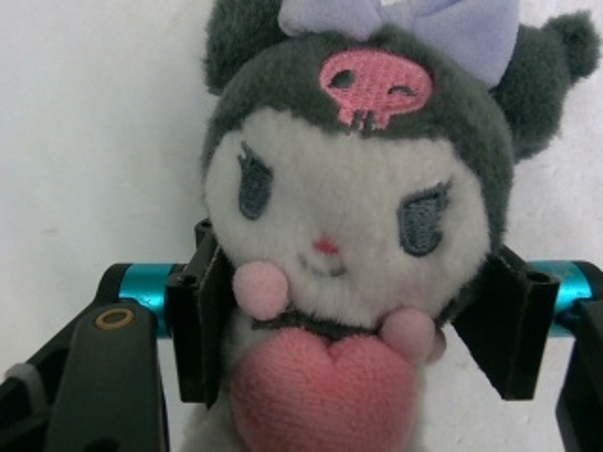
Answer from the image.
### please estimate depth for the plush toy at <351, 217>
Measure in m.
About 0.05 m.

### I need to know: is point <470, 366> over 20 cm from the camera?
Nope.

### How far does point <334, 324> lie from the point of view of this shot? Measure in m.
About 0.06 m.

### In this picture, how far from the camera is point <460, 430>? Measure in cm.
About 11 cm.

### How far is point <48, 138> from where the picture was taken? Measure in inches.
About 5 in.

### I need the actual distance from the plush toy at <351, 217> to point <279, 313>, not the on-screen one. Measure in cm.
About 2 cm.

